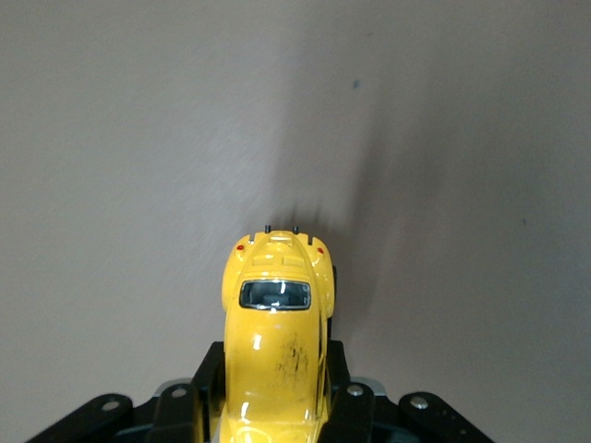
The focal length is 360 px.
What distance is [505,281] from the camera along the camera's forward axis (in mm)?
181

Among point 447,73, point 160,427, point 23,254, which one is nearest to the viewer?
point 160,427

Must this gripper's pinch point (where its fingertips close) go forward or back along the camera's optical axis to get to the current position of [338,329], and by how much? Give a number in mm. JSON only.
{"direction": "forward", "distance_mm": 25}

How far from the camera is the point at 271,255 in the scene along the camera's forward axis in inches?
5.43

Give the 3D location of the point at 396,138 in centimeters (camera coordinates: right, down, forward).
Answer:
(4.7, -4.2, 17.2)

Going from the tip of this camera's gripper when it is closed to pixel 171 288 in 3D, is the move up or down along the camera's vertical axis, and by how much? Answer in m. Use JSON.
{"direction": "up", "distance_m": 0.029}

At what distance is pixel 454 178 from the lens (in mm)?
174

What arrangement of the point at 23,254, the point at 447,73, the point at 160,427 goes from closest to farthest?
the point at 160,427 < the point at 447,73 < the point at 23,254

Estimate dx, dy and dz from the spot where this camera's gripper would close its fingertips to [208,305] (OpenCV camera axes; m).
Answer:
(-0.038, -0.020, 0.027)

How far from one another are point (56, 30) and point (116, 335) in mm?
158

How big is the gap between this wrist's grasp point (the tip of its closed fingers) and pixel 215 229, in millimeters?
71

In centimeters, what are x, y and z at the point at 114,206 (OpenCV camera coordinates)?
(-9.5, -1.0, 18.4)

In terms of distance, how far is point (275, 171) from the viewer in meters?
0.177

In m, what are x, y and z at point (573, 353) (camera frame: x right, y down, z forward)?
(0.144, 0.067, 0.186)

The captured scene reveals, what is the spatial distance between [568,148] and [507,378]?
122mm

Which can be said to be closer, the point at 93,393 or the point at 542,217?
the point at 542,217

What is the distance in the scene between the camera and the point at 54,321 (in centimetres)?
19.7

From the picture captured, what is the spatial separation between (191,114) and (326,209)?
0.265 ft

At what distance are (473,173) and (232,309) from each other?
12.9cm

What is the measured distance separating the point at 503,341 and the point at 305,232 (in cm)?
11.9

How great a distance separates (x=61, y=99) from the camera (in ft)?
0.579

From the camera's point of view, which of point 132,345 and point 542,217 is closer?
point 542,217

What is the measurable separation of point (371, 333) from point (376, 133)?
0.103m

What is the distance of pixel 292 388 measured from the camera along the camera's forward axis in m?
0.129

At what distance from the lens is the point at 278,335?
12.9cm

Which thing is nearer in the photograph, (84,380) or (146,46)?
(146,46)

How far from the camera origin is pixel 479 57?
0.538 feet
